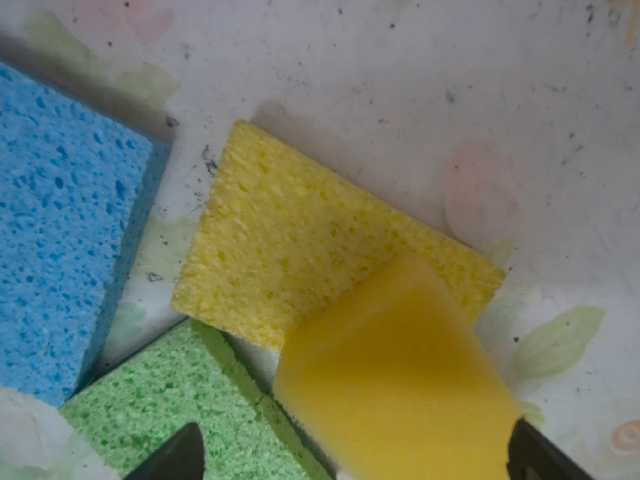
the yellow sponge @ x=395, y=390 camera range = 0.106 meters.
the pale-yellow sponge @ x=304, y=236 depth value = 0.123 meters.
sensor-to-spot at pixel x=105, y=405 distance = 0.140 meters.
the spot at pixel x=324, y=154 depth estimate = 0.132 meters.
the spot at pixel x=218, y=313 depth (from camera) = 0.133 meters.
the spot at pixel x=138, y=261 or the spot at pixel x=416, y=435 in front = The spot at pixel x=416, y=435.
